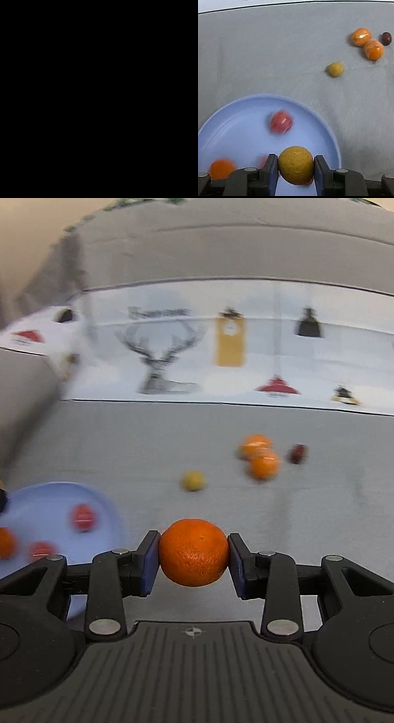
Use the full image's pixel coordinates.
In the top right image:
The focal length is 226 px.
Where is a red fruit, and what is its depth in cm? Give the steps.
Pixel: (282, 121)
Edge pixels: (269, 122), (292, 122)
Apparent size = 292 - 269 = 23 px
True size ≈ 3.1 cm
Distance = focal length * true size / apparent size = 226 * 3.1 / 23 = 30.5 cm
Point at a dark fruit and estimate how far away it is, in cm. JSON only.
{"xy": [387, 38], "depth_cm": 42.3}
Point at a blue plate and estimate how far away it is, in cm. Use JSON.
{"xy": [230, 127], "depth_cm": 31.0}
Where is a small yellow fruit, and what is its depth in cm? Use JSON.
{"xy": [335, 69], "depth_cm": 37.4}
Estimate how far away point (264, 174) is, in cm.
10.8
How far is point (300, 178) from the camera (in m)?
0.130
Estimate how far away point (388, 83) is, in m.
0.381
